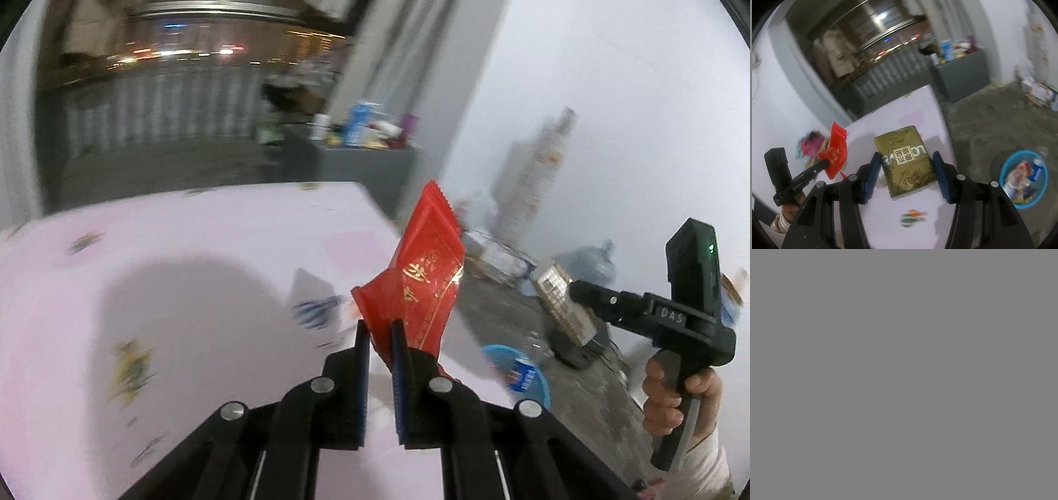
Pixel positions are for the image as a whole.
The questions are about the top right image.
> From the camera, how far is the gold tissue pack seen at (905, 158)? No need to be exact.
0.11 meters
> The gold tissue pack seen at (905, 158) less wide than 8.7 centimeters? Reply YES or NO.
YES
